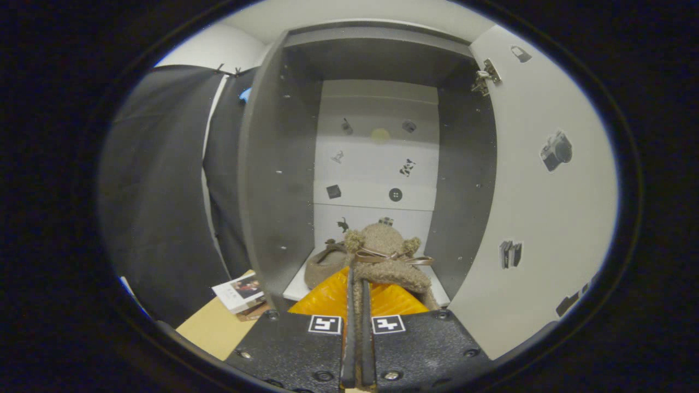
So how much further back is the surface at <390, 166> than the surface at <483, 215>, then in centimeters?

23.3

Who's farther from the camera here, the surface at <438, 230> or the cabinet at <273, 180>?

surface at <438, 230>

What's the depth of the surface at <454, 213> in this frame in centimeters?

33.8

